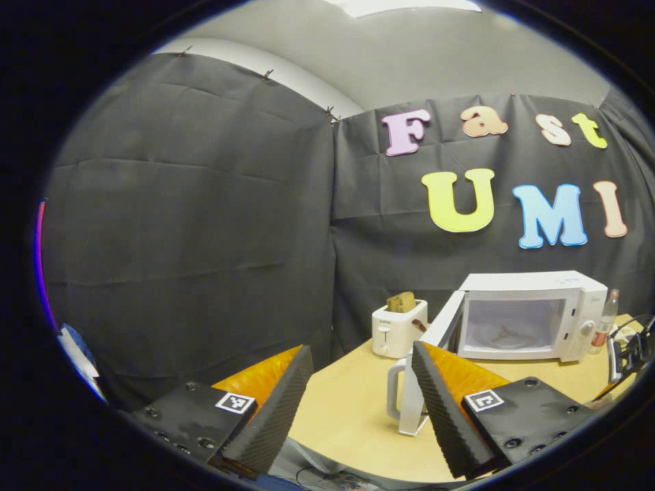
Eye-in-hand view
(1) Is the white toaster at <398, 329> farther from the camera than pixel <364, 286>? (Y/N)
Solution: N
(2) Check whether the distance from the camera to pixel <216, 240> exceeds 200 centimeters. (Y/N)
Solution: N
